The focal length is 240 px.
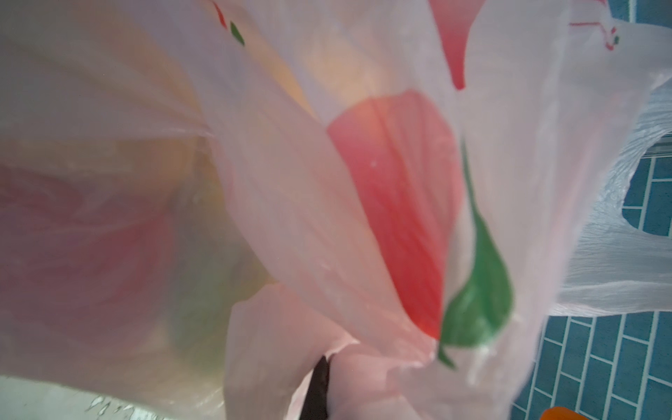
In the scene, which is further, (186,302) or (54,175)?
(186,302)

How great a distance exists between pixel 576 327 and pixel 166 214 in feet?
2.925

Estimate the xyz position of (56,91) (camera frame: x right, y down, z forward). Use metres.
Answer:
(-0.130, -0.063, 0.113)

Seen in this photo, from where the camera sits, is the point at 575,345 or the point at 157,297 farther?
the point at 575,345

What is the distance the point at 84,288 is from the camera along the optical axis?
0.127 meters

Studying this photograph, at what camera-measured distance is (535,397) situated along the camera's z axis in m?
0.633

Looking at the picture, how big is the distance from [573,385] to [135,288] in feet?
2.992

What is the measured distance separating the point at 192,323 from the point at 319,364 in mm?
122

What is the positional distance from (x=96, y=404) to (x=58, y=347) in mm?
43

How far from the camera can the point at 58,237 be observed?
0.119m

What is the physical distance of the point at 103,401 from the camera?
143mm

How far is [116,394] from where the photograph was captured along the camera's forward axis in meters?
0.142

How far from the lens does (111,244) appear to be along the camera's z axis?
0.132 meters

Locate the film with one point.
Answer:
(291, 218)

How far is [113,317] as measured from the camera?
0.137m

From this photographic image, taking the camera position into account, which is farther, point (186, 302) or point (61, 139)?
point (186, 302)

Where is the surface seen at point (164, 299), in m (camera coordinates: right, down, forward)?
(-0.103, 0.041, 0.150)

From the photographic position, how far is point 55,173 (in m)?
0.115
